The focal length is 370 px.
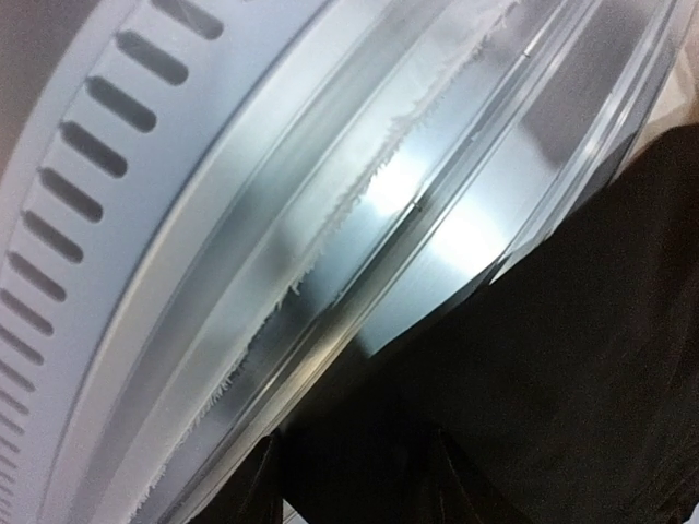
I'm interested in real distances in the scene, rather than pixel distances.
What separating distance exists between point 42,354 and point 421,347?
0.096m

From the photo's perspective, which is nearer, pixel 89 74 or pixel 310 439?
pixel 89 74

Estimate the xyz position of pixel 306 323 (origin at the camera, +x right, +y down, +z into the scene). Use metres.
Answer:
(-0.010, 0.014, 0.083)

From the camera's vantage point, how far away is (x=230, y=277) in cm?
7.5

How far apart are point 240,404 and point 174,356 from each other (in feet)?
0.069

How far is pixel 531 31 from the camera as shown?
0.238 feet

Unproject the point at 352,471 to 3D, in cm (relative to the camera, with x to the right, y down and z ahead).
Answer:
(0.0, 5.6, 8.9)

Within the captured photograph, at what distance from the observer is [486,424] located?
94 millimetres

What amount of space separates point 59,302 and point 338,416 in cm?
7.4

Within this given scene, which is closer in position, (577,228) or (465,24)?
(465,24)

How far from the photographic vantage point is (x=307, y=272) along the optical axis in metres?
0.079

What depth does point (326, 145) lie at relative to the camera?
71 millimetres

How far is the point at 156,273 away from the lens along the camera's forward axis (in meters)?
0.071

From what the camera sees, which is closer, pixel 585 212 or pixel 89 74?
pixel 89 74

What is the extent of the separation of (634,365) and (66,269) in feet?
0.601

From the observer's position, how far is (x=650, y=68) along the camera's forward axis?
0.084 meters

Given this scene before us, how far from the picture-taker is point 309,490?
8.7 centimetres
